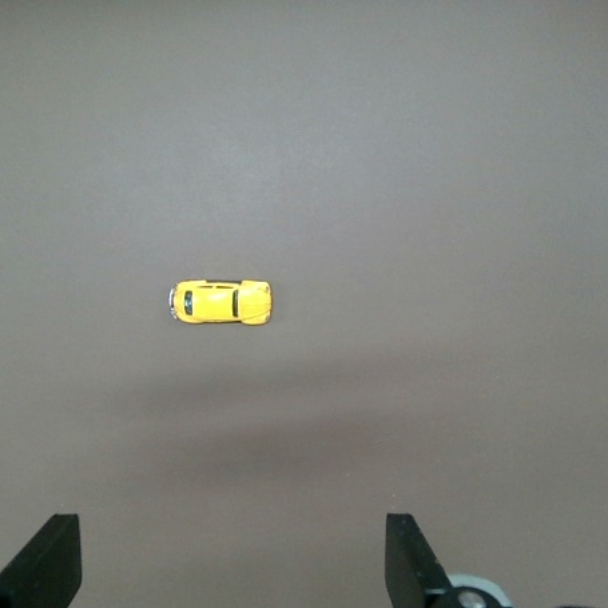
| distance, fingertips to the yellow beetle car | 40.4 cm. |
